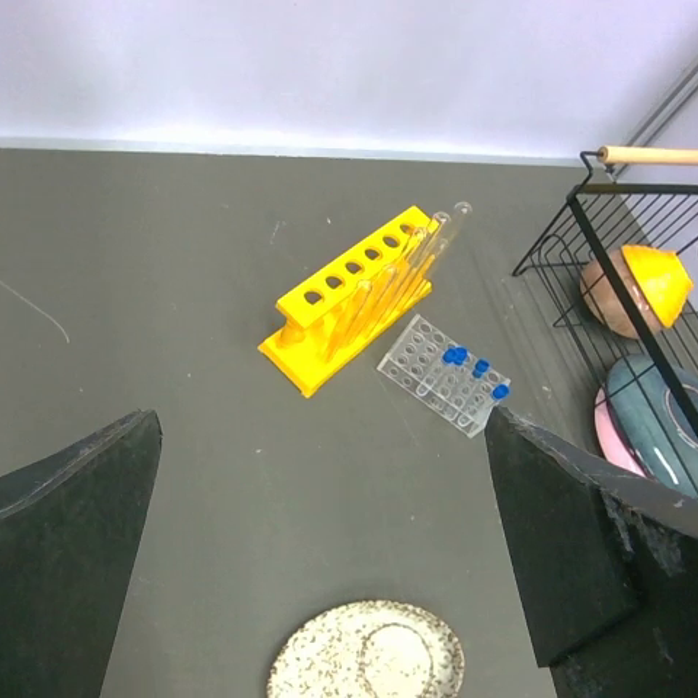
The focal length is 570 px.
### Relative to where the hand is now, is the round speckled plate near <362, 647> left or right? Tell me briefly.
Looks like right.

### Along the approach direction, how far is the round speckled plate near <362, 647> past the fingertips? Tell me briefly.
1.5 inches forward.

